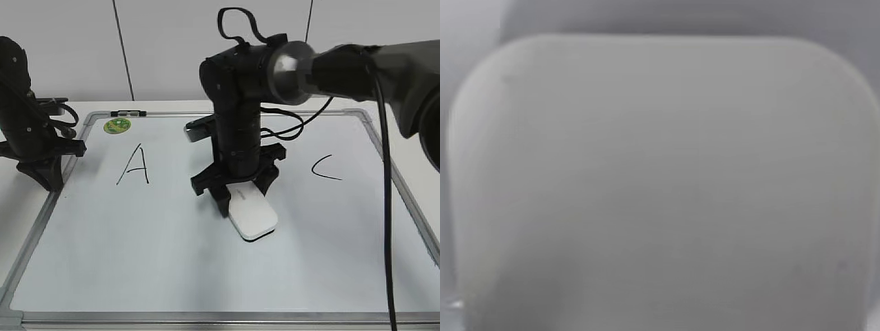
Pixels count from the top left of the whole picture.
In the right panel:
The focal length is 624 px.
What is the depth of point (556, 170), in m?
0.09
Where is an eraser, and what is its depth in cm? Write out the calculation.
Position in the image: (663, 265)
Endpoints: (459, 296), (866, 296)
Size in the image = 866 − 459 = 407 px
Actual size ≈ 6.0 cm
Depth = focal length × actual size ÷ size in the image = 624 × 6.0 ÷ 407 = 9.2 cm
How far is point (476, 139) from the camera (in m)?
0.09
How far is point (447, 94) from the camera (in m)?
0.13
